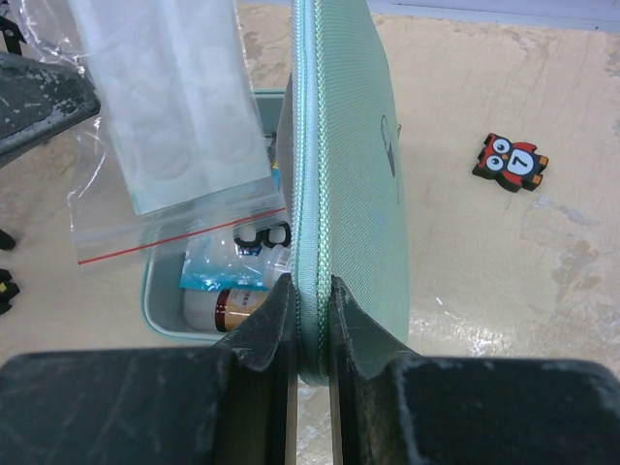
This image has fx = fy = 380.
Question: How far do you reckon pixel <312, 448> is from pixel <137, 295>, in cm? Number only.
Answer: 24.9

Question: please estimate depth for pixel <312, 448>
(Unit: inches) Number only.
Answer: 14.5

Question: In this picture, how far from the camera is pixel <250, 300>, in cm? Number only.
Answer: 36.5

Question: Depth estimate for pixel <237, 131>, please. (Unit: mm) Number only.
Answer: 163

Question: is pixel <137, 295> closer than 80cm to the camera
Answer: Yes

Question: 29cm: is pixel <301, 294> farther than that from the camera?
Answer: No

